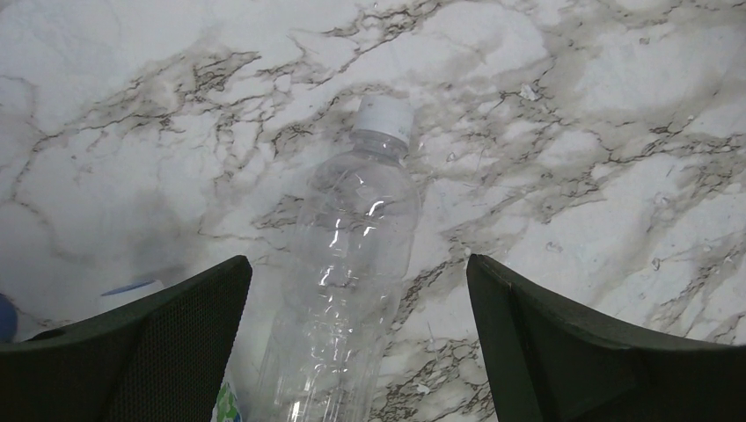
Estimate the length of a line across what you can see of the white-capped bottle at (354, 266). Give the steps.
Physical span ≈ 7.1 cm
Edges: (291, 251), (401, 278)
Span in pixels = √((401 - 291)² + (278 - 251)²) = 113 px
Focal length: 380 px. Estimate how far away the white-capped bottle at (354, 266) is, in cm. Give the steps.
Depth = focal length · physical span / span in pixels = 380 · 7.1 / 113 = 23.9 cm
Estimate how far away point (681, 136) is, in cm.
26.2
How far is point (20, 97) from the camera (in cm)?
21.0
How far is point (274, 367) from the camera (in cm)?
23.7
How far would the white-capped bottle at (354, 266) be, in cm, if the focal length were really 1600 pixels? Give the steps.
Depth = focal length · physical span / span in pixels = 1600 · 7.1 / 113 = 100.5 cm
